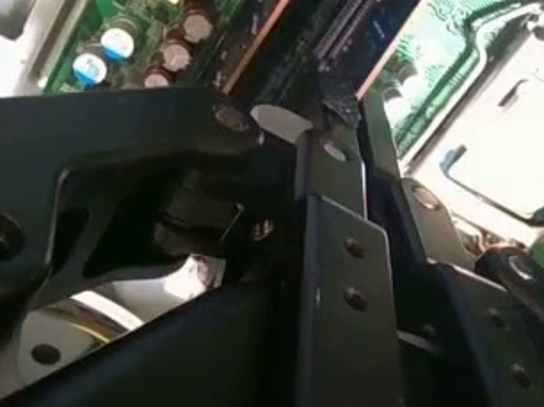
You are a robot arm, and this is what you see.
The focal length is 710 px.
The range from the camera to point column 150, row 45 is 17cm.
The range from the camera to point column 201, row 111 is 11cm.
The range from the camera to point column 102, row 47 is 17cm.
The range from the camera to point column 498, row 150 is 19cm.
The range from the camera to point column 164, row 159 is 10cm.
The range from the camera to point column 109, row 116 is 10cm.
